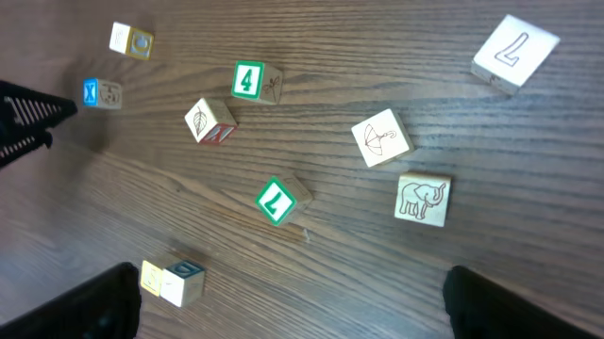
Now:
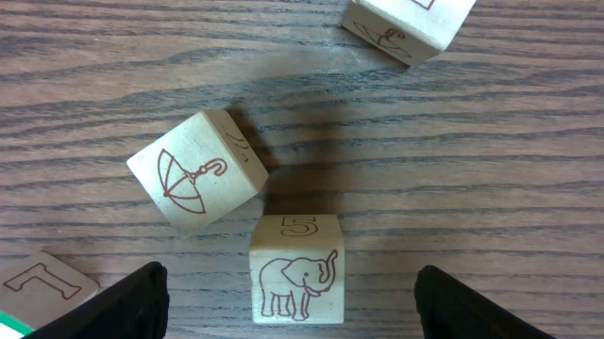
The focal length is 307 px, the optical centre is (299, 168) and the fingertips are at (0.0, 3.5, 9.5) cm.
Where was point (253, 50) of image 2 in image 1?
[417, 84]
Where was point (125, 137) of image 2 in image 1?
[343, 122]
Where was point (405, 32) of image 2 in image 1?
[499, 77]
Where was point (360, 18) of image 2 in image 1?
[478, 69]
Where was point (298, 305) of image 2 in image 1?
[420, 210]
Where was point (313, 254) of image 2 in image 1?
[432, 183]
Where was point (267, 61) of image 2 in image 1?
[424, 90]
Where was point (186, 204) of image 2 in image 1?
[374, 150]
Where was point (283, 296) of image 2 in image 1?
[413, 203]
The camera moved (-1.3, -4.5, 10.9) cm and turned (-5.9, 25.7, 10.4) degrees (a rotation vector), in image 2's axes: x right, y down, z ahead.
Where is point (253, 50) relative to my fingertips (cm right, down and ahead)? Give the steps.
Same point in image 1: (417, 84)
Lens distortion: small
With the camera's turn undone = (417, 84) rotated by (5.9, -25.7, -10.4) degrees = (257, 47)
Parallax in x = 257 − 253 = 4 px, too small to triangulate
Estimated depth ≈ 11.4 cm
Right of the camera = (x − centre x) × depth / focal length = (253 − 299) × 11.4 / 307 = -1.7 cm
Down from the camera = (y − centre y) × depth / focal length = (50 − 168) × 11.4 / 307 = -4.4 cm
From the fingertips = (right, down, depth) − fingertips = (-1.7, -4.4, 11.4) − (0.0, 3.5, 9.5) = (-1.7, -7.9, 1.9) cm
Would the fingertips close on that exact spot? no
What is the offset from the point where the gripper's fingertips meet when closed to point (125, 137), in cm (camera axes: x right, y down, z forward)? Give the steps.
Same point in image 1: (343, 122)
Lens distortion: small
With the camera's turn undone = (343, 122) rotated by (5.9, -25.7, -10.4) degrees = (189, 91)
Parallax in x = 189 − 125 = 64 px
Pixels from centre = 189 − 299 = -110 px
Depth = (focal length × move right − pixels from centre × move ahead) / parallax = (307 × (-1.3) − (-110) × 10.9) / 64 = (-399.1 − (-1199)) / 64 = 799.9 / 64 = 12.5 cm
Right of the camera = (x − centre x) × depth / focal length = (125 − 299) × 12.5 / 307 = -7.1 cm
Down from the camera = (y − centre y) × depth / focal length = (137 − 168) × 12.5 / 307 = -1.3 cm
From the fingertips = (right, down, depth) − fingertips = (-7.1, -1.3, 12.5) − (0.0, 3.5, 9.5) = (-7.1, -4.8, 3.0) cm
Would the fingertips close on that exact spot? no
